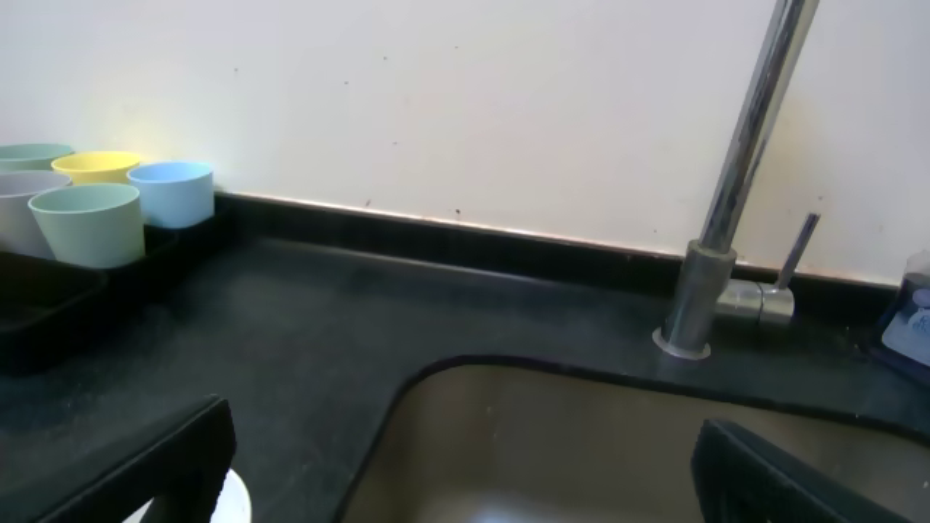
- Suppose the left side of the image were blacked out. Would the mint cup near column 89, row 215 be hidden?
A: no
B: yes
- B: yes
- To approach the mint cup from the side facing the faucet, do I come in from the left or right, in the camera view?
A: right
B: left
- A: right
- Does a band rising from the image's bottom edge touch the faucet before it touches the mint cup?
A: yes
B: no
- A: yes
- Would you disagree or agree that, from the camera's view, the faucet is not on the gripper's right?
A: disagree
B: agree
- A: disagree
